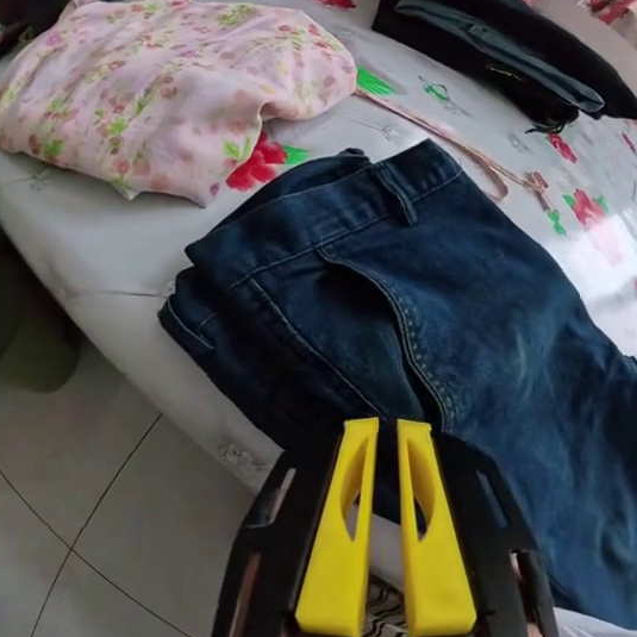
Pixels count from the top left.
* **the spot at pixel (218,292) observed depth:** 25.4 centimeters.
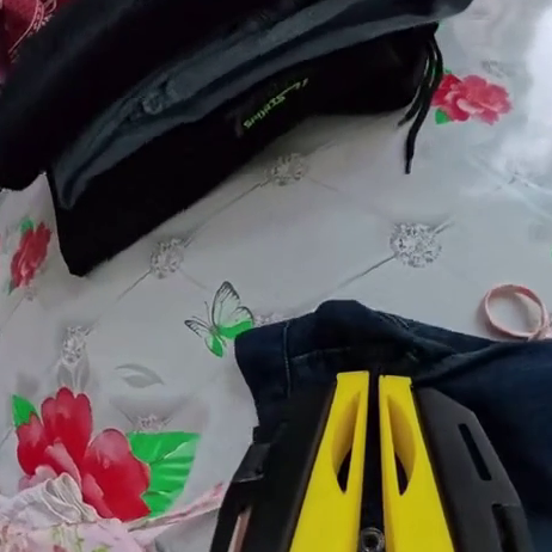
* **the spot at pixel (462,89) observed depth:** 33.9 centimeters.
